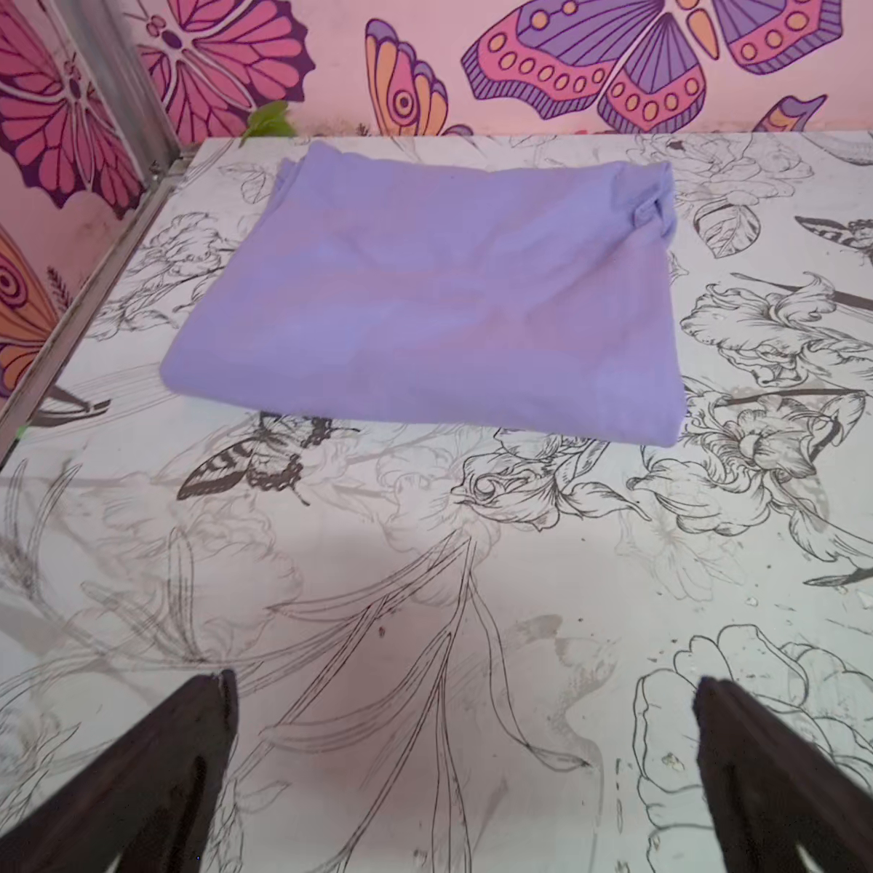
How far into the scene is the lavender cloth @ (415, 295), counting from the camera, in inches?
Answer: About 11.2in.
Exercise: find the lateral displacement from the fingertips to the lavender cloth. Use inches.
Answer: Roughly 1.1in left.
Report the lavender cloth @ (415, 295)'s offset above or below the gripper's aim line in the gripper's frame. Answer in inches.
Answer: It's 0.9in up in the gripper's frame.
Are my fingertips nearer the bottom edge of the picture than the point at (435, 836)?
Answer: No.
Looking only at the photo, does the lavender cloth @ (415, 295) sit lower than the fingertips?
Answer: No.
